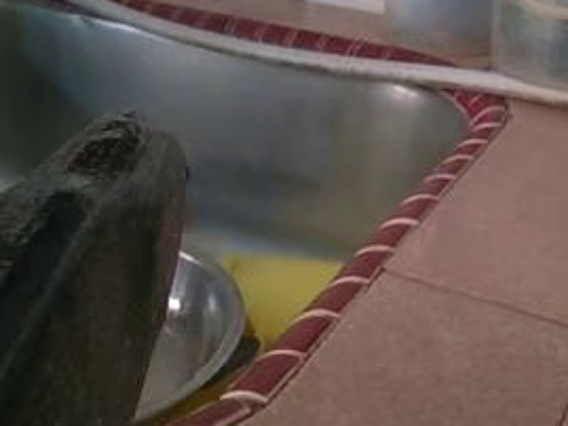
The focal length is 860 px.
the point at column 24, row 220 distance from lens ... 7.3cm
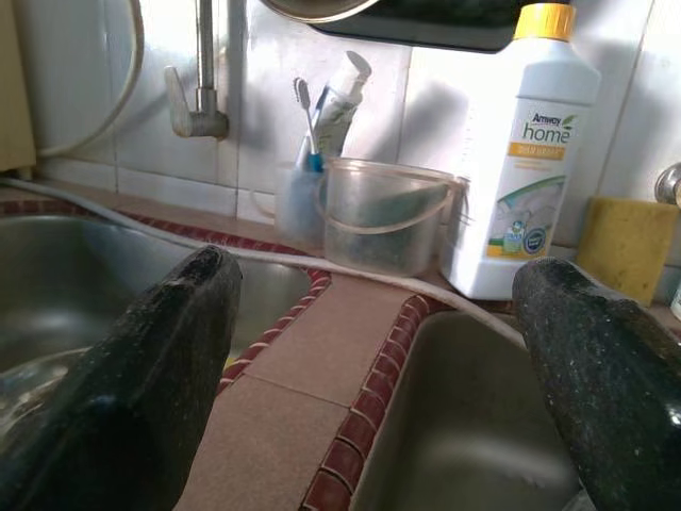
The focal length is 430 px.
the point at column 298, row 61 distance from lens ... 45.8cm
